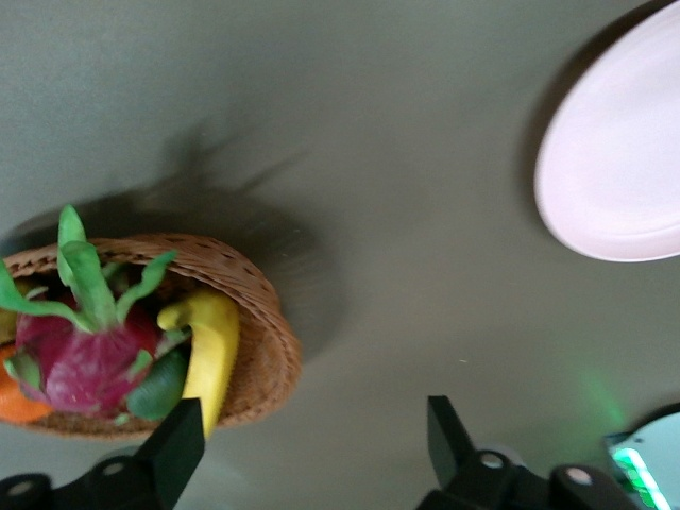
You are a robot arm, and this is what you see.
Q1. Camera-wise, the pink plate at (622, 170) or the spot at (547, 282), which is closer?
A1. When the pink plate at (622, 170) and the spot at (547, 282) are compared by distance to the camera, the closer is the pink plate at (622, 170).

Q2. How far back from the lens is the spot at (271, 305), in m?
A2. Seen from the camera, the spot at (271, 305) lies at a depth of 0.315 m.

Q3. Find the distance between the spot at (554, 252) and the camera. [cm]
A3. The estimated depth of the spot at (554, 252) from the camera is 36.1 cm.

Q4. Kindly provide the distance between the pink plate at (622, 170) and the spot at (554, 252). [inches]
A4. Between the pink plate at (622, 170) and the spot at (554, 252), the distance is 3.4 in.

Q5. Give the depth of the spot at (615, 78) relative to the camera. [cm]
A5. The spot at (615, 78) lies at roughly 26.3 cm from the camera.

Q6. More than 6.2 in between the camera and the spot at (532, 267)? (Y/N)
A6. Y.

